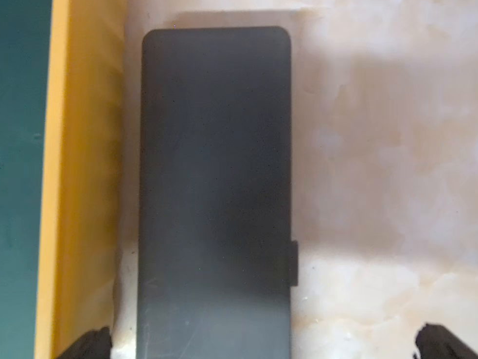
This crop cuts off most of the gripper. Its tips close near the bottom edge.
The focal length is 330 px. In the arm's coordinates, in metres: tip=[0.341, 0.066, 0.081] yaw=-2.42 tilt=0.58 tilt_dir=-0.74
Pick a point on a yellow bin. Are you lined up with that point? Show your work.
Yellow bin: pixel (77, 255)
Where the gripper would land: (270, 307)
Offset right in the picture ≈ -0.069 m
Offset up in the picture ≈ 0.023 m
Picture right, in the arm's axes = (cos(yaw), sin(yaw)) = (cos(-2.42), sin(-2.42)) = (-0.751, -0.661)
Picture up, in the arm's axes = (-sin(yaw), cos(yaw)) = (0.661, -0.751)
Move = offset right * picture right + offset up * picture up = -0.069 * (-0.751, -0.661) + 0.023 * (0.661, -0.751) = (0.067, 0.028) m
Target = tip + move = (0.341, 0.066) + (0.067, 0.028) = (0.408, 0.094) m
Distance to move = sqrt(0.067^2 + 0.028^2) = 0.073 m
Lined up (within 0.02 m)? 0.073 >= 0.02, so no
